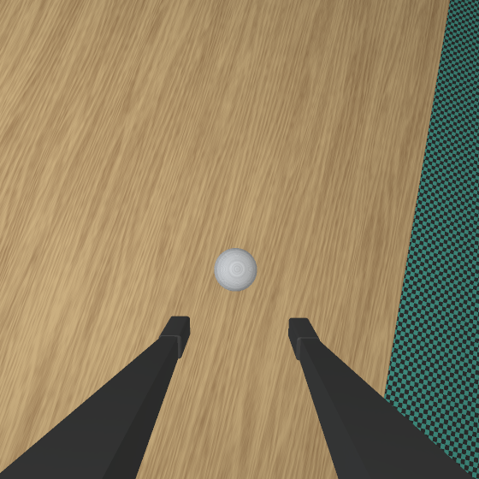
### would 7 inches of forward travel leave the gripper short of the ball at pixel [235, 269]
no

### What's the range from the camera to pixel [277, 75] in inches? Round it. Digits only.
12

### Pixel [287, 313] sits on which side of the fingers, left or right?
right

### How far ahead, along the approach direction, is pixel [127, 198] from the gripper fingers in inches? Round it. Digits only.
6

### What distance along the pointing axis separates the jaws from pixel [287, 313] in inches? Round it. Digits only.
6

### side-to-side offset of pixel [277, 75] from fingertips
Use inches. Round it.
right: 2

